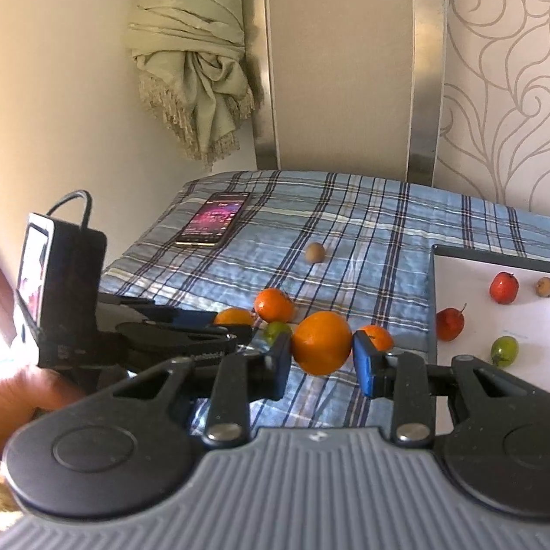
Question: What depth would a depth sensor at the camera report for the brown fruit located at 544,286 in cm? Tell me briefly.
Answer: Estimated at 32.0 cm.

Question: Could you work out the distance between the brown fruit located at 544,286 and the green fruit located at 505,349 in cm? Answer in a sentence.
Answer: I'd say 13.7 cm.

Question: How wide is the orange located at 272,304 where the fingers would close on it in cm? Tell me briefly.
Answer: Roughly 4.0 cm.

